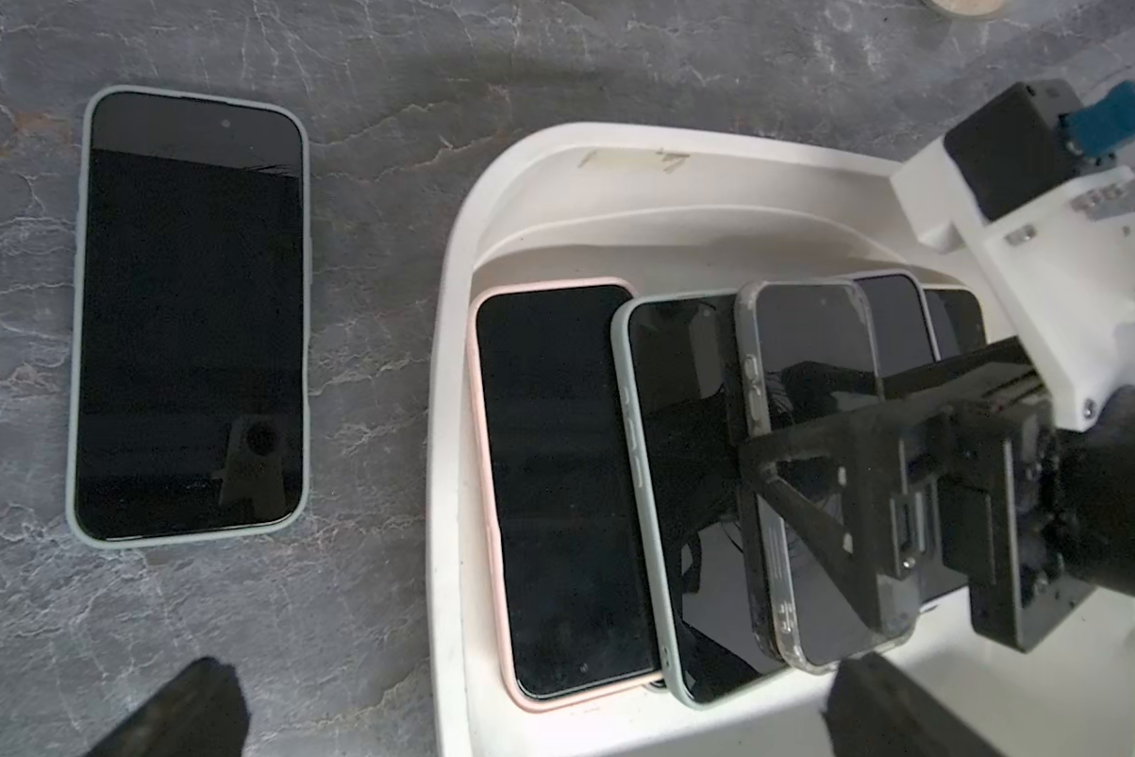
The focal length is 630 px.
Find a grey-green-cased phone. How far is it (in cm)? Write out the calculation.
Pixel: (187, 315)
Opposite edges: (185, 542), (196, 95)
Span in the image = √((196 − 185)² + (542 − 95)²) = 447 px
Actual span ≈ 15.2 cm
Distance = focal length × actual span / span in the image = 630 × 15.2 / 447 = 21.4 cm
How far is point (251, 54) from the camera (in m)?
0.26
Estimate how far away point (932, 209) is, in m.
0.21
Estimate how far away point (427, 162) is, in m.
0.28
